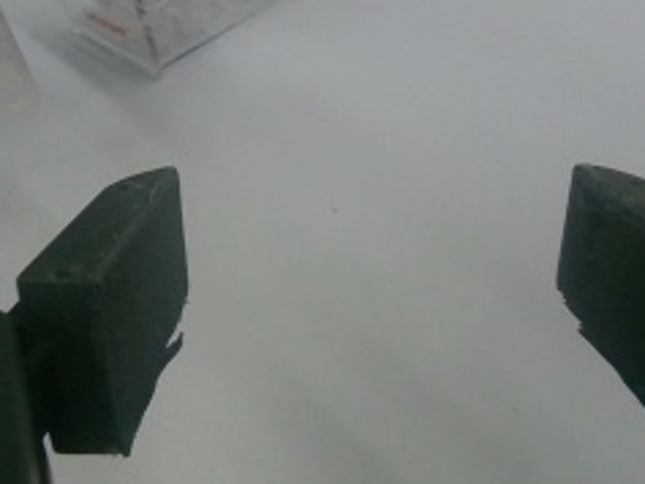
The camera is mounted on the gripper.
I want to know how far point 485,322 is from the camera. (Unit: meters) 0.198
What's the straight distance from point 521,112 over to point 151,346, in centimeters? 22.5
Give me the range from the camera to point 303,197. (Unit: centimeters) 23.8
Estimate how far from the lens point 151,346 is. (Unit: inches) 3.3
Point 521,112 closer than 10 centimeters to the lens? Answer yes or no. No.
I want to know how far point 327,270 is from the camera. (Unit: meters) 0.215
